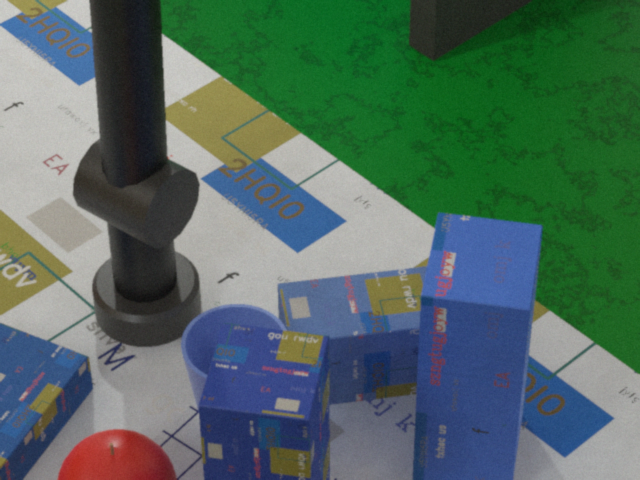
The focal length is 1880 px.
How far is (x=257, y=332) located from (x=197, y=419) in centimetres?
23.0

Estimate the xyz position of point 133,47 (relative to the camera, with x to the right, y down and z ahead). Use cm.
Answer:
(-12.6, -13.0, 126.6)

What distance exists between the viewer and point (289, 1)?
2.836 m

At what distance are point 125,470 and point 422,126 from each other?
4.680 feet

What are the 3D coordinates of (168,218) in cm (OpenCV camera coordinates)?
(-11.1, -1.6, 136.9)

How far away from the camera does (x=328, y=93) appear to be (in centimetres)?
268.0

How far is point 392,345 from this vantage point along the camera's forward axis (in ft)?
4.485

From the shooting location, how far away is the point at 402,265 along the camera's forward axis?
1508mm

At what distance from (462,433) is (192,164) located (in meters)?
0.413

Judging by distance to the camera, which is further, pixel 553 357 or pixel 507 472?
pixel 553 357

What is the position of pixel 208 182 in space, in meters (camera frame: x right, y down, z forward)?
(-0.094, -0.048, 1.580)

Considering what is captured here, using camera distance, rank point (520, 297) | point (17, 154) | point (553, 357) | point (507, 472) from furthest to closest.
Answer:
1. point (17, 154)
2. point (553, 357)
3. point (507, 472)
4. point (520, 297)

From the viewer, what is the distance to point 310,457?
115.8 cm

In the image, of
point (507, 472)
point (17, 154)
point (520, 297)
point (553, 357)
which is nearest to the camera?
point (520, 297)

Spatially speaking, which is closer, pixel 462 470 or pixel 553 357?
pixel 462 470

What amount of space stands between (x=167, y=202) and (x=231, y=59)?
1.399 meters

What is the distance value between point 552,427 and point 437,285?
8.75 inches

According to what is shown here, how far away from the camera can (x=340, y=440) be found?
1.379 meters

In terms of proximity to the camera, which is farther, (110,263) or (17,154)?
(17,154)

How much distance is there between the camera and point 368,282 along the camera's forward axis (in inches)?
54.79

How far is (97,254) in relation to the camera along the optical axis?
151.9cm

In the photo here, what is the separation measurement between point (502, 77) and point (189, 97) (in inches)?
43.93

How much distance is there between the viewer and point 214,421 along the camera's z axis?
114.7cm
